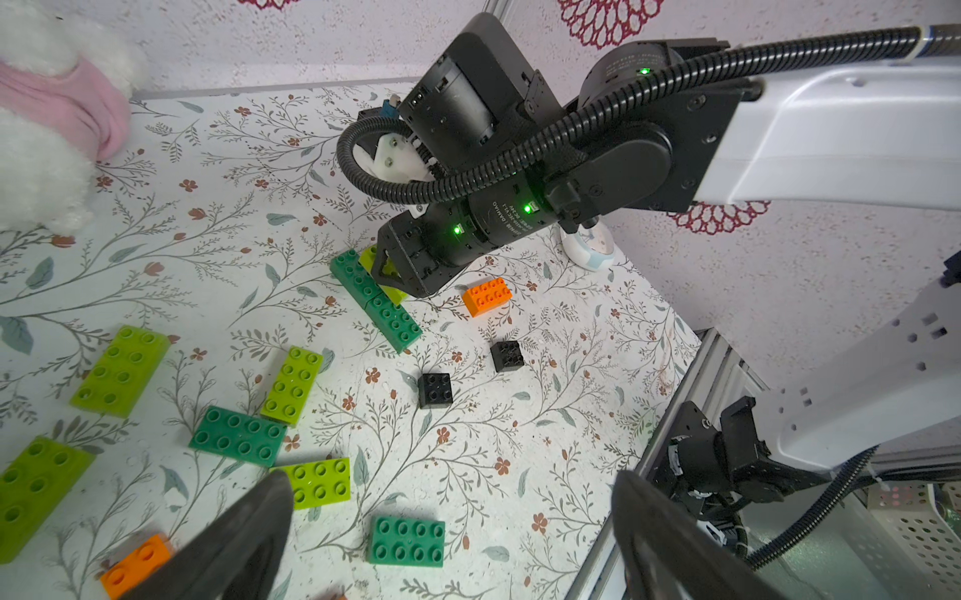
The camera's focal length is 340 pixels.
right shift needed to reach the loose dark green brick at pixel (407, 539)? Nope
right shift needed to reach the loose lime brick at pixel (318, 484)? Nope
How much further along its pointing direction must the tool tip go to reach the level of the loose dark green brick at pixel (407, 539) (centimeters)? 10.9 centimeters
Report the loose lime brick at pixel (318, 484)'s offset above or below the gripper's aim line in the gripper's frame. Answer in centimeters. 17.4 centimeters down
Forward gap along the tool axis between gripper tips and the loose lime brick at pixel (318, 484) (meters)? 0.125 meters
